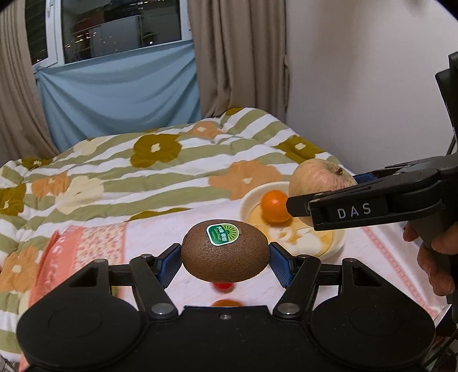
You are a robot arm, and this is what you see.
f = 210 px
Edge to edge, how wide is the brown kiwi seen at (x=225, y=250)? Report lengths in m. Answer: 0.057
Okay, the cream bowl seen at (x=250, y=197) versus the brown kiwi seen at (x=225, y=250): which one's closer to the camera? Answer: brown kiwi
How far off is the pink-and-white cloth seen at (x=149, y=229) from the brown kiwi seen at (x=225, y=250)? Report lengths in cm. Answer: 29.9
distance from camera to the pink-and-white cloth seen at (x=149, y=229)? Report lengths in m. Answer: 0.386
